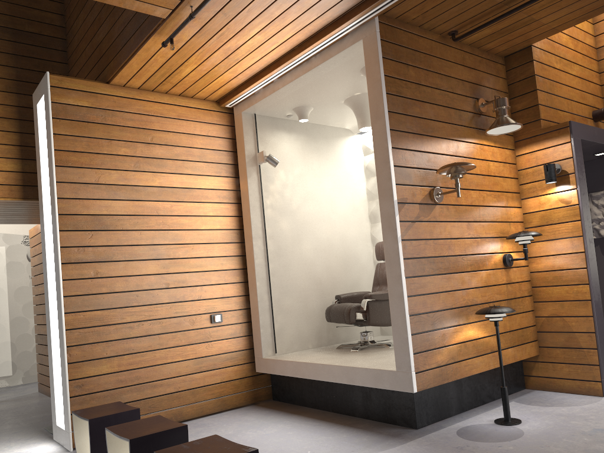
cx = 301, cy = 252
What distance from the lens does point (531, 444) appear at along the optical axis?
3.31m

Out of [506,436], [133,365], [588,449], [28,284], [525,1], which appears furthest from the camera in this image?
[28,284]

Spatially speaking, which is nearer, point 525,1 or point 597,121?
point 525,1

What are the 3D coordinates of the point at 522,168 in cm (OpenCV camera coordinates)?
(201, -77, 476)

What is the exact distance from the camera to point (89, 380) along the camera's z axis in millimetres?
4259

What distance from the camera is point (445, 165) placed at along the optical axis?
3.79m

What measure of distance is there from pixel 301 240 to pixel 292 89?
5.13 feet

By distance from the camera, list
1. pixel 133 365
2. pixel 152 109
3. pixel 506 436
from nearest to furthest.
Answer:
1. pixel 506 436
2. pixel 133 365
3. pixel 152 109

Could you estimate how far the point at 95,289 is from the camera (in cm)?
437

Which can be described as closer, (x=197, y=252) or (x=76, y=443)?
(x=76, y=443)

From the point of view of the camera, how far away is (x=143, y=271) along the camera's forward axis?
463 cm

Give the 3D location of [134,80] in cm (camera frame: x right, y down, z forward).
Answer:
(-147, -151, 460)

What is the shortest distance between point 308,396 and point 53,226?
268cm

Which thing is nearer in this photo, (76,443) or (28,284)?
(76,443)

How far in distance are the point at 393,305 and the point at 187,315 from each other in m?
2.07

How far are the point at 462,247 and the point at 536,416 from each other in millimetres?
1376

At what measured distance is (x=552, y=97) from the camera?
4784 millimetres

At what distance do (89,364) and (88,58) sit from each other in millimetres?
2891

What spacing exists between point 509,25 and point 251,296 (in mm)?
3295

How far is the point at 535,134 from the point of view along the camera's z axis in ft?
15.2

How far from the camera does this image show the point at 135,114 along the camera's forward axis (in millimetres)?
4741

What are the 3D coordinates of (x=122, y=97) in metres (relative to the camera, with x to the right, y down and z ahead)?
(-1.61, -1.40, 4.71)

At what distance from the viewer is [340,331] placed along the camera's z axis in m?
5.74
